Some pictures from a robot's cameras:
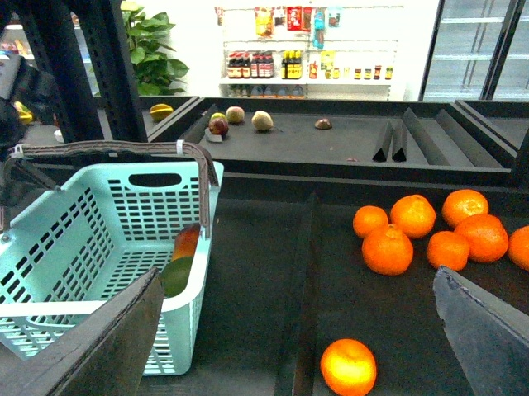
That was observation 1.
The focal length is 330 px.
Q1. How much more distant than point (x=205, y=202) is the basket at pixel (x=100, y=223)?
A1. 20.3 cm

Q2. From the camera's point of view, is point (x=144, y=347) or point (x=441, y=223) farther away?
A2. point (x=441, y=223)

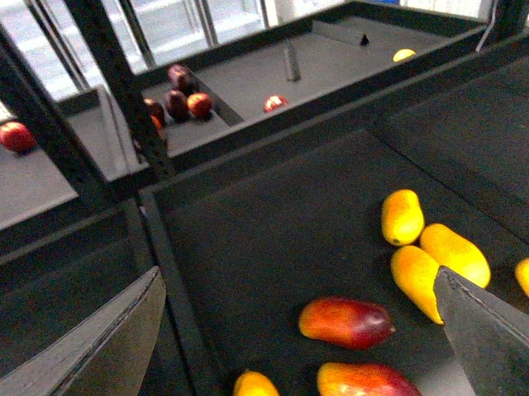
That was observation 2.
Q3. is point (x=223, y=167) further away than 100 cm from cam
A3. no

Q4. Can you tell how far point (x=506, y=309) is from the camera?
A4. 7.8 cm

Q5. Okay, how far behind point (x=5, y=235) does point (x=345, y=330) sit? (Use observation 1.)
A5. 9.5 cm

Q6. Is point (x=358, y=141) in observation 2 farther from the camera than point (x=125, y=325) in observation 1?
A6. yes

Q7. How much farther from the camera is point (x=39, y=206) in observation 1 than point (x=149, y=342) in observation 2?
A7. 41.2 cm

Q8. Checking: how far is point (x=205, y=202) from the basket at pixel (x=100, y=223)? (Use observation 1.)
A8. 32.7 cm

